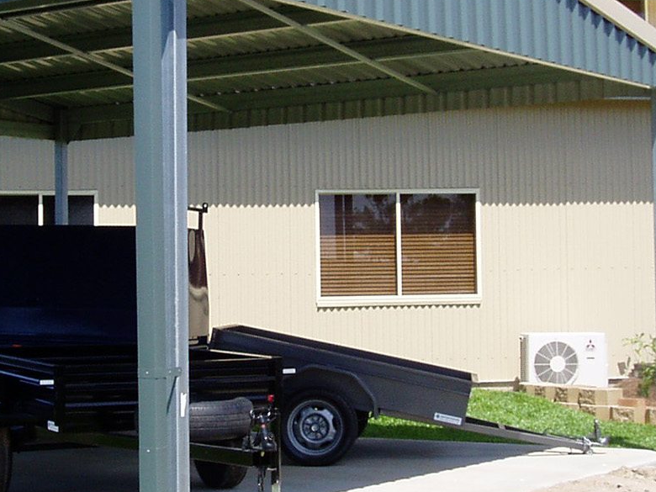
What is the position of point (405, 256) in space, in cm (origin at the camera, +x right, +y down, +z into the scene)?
(106, 14, 1906)

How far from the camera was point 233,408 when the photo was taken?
29.6 feet

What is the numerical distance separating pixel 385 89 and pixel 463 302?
5.49m

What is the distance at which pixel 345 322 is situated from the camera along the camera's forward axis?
18.5 meters

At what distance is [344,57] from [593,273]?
7.83 m

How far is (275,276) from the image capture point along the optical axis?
725 inches

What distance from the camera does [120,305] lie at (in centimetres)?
1241

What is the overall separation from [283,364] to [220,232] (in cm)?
786

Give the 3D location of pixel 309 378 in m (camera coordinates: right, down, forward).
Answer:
(-0.17, 1.20, 12.41)

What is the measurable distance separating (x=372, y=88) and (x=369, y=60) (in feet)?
5.47

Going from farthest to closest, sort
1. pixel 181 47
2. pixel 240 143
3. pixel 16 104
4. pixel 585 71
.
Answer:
1. pixel 240 143
2. pixel 16 104
3. pixel 585 71
4. pixel 181 47

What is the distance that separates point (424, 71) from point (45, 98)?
4.53 metres

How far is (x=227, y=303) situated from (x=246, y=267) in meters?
0.55

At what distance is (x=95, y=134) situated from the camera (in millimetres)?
16287

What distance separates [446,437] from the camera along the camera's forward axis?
49.2ft

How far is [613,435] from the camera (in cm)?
1510

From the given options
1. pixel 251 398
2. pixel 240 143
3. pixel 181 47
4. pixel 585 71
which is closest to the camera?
pixel 181 47

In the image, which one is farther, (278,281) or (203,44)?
(278,281)

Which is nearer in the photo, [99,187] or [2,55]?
[2,55]

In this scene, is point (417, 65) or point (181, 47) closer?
point (181, 47)

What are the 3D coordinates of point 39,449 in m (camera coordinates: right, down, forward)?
(-2.21, 1.56, 10.30)

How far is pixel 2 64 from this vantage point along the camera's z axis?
45.2 ft

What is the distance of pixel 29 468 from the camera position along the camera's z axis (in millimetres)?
12483
